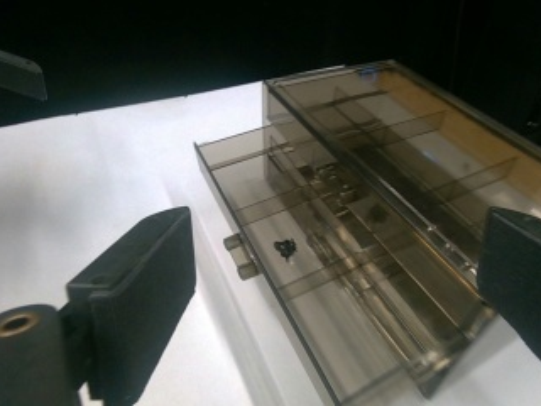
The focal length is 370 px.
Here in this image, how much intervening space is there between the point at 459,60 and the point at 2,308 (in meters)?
1.48

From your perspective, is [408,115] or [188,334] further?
[408,115]

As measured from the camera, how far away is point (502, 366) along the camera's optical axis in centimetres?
23.3

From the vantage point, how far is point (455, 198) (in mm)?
239

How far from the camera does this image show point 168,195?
356 mm

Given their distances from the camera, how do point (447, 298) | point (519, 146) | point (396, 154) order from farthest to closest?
point (396, 154)
point (519, 146)
point (447, 298)

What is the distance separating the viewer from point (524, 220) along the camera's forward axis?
0.263 ft

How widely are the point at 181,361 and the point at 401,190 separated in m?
0.17

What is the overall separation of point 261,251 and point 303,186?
0.209ft

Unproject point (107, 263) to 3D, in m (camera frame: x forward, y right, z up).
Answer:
(0.070, -0.030, -0.011)

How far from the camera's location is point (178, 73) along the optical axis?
82.5cm

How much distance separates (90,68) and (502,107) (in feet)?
4.29

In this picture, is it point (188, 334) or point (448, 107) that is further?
point (448, 107)

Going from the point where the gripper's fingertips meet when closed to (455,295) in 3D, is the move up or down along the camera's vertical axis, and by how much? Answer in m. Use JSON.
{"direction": "down", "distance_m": 0.038}

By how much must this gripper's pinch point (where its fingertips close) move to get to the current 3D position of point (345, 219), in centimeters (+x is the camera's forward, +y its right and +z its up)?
(14.4, 3.6, -0.5)

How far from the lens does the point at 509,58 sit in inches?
46.32

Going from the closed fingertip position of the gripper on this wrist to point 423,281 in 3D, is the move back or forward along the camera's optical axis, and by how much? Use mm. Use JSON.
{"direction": "forward", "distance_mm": 77}

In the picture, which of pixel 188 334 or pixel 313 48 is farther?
pixel 313 48

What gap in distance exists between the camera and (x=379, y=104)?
0.33 meters

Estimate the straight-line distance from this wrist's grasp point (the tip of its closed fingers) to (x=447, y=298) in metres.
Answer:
0.10

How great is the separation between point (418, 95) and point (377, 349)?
0.21m

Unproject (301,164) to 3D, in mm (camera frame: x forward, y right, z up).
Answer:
(297, 26, 31)

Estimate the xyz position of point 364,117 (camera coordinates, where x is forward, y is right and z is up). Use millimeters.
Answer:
(325, 85, 77)

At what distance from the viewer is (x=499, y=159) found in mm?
253

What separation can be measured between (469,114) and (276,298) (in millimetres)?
204

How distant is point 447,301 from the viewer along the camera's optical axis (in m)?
0.18

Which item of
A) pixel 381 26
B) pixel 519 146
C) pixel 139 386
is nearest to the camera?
pixel 139 386
